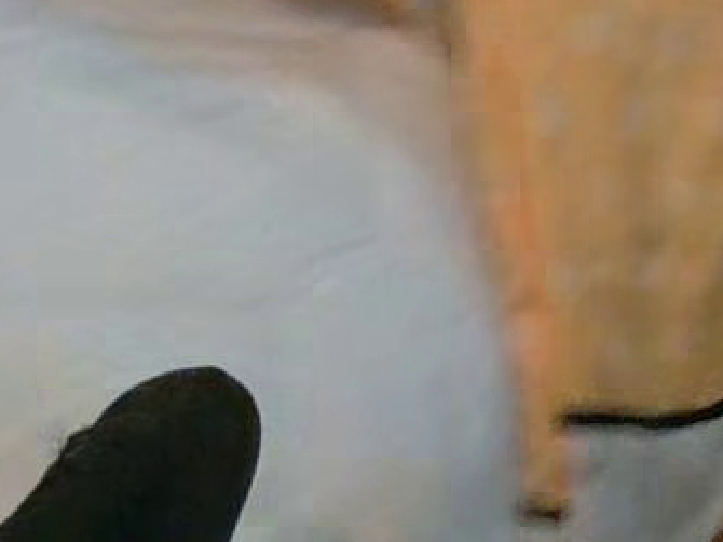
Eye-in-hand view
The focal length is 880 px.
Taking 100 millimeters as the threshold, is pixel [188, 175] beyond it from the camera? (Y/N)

Y

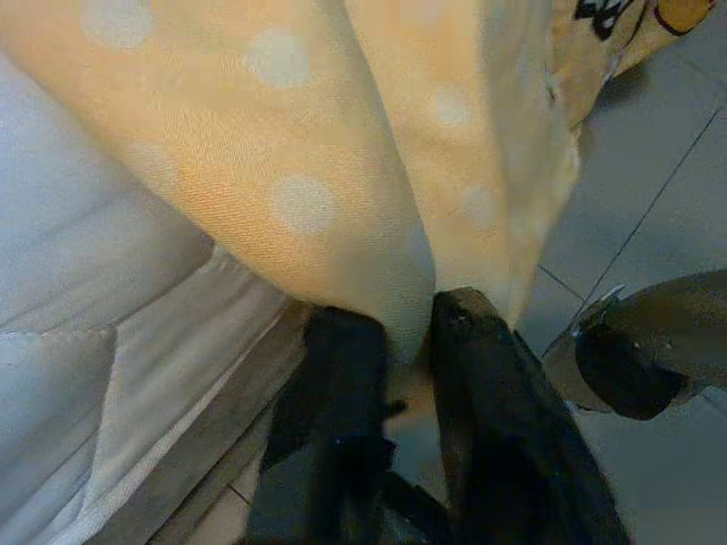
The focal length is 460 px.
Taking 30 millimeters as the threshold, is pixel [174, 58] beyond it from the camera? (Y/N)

Y

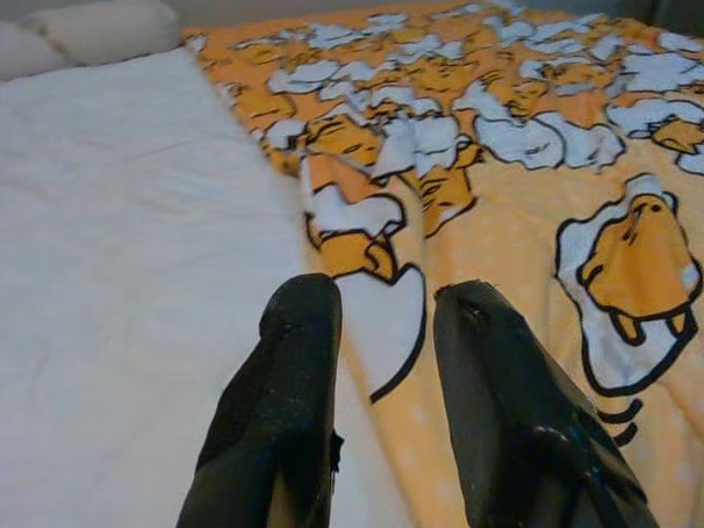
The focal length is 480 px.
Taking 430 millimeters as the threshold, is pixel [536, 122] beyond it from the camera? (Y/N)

Y

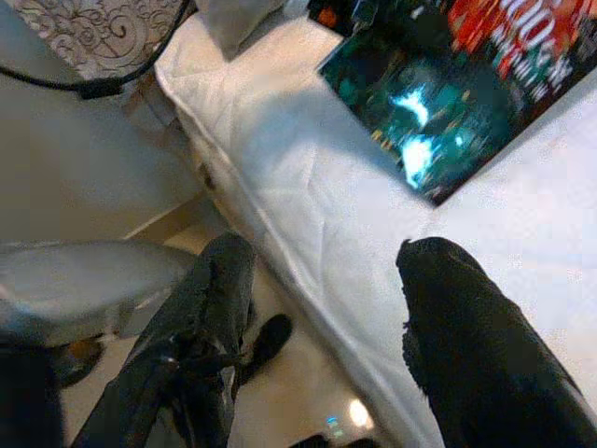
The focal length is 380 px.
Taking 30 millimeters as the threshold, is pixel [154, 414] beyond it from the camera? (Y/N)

Y

